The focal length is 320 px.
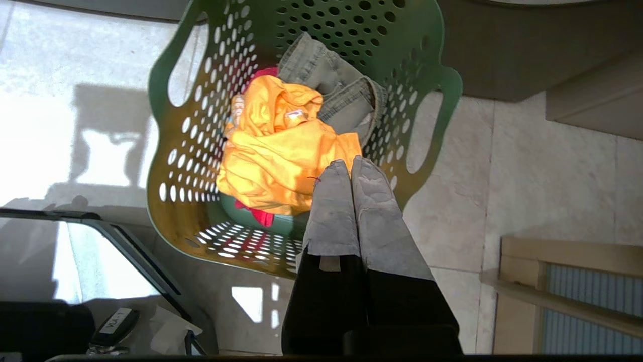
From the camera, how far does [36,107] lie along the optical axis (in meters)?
0.611

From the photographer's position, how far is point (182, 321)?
384 millimetres

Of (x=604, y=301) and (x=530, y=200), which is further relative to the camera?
(x=530, y=200)

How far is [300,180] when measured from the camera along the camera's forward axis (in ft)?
1.609

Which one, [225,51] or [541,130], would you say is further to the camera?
[541,130]

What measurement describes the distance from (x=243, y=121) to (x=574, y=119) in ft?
2.528

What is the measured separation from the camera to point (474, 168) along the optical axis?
0.746 m

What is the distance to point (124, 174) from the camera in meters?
0.616

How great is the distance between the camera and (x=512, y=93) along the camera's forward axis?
70.3 centimetres

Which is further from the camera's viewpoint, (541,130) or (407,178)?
(541,130)

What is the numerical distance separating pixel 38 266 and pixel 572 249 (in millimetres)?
790

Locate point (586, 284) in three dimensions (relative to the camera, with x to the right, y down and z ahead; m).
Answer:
(0.435, 0.168, 0.522)

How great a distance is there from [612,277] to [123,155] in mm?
857

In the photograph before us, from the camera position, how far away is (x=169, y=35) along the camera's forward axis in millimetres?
650

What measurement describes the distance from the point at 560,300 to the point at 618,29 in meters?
0.403

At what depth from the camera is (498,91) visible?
701mm

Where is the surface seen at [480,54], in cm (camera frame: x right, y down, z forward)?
(27.5, -22.0, 55.4)

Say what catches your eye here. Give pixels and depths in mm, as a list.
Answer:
- yellow garment (281, 150): 478 mm
- pink-red garment (258, 215): 612 mm
